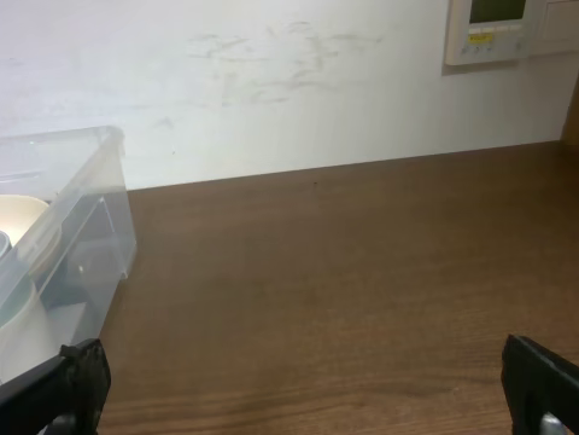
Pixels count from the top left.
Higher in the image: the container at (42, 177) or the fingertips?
The container at (42, 177) is higher in the image.

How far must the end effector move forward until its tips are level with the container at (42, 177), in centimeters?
32.6 cm in the pointing direction.

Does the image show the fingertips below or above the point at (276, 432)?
In the image, the fingertips are above the point at (276, 432).

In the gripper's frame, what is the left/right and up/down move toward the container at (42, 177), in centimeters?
Move the gripper 27.6 cm left and 6.5 cm down.

